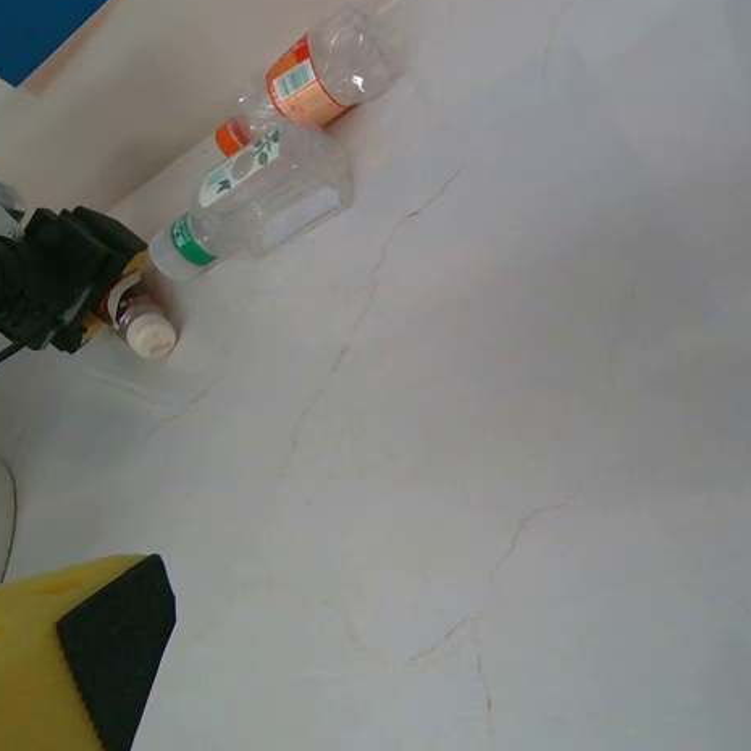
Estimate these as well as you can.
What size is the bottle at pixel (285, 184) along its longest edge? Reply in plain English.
The longest measurement of the bottle at pixel (285, 184) is around 16.6 centimetres.
